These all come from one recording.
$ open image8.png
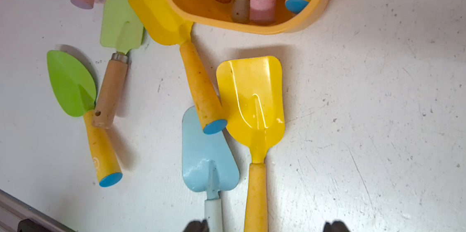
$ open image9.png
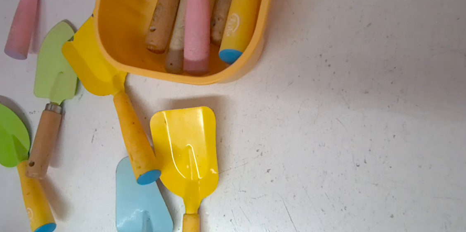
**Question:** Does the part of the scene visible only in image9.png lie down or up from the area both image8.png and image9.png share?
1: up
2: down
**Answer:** 1

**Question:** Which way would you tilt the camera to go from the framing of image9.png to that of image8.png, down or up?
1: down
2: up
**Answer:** 1

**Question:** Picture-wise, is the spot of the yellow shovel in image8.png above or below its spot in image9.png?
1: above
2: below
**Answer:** 1

